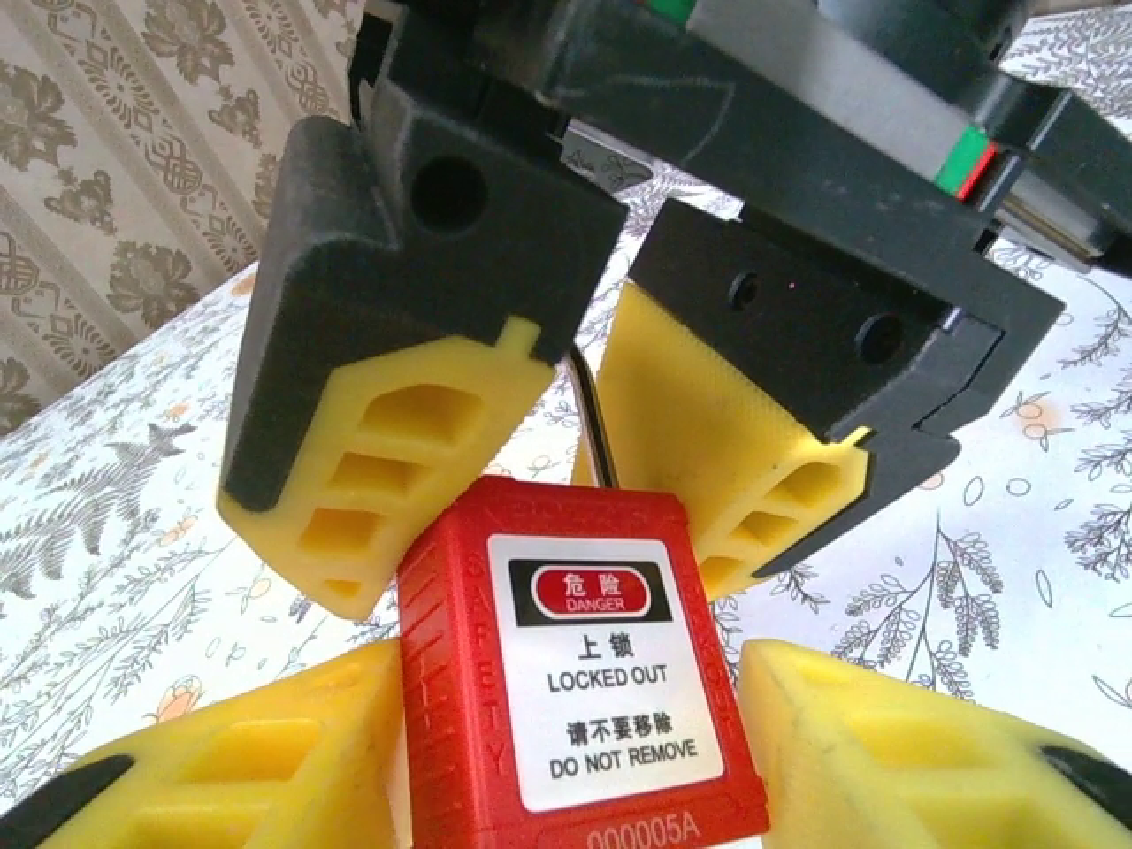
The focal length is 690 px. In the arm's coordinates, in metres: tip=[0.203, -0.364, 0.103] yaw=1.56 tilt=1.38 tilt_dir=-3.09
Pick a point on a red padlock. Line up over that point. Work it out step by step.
Red padlock: at (584, 673)
Going straight down, the gripper lands at: (585, 677)
Gap right in the picture ≈ 0.003 m
Gap up in the picture ≈ -0.007 m
Picture right, in the arm's axes = (cos(yaw), sin(yaw)) = (cos(1.56), sin(1.56)) = (0.011, 1.000)
Picture up, in the arm's axes = (-sin(yaw), cos(yaw)) = (-1.000, 0.011)
Move = gap right × picture right + gap up × picture up = 0.003 × (0.011, 1.000) + (-0.007) × (-1.000, 0.011) = (0.007, 0.003) m
Goal = tip + move = (0.203, -0.364) + (0.007, 0.003) = (0.210, -0.361) m
Length of the move = √(0.007² + 0.003²) = 0.008 m
Lined up before the move (within 0.02 m)? 0.008 < 0.02, so yes
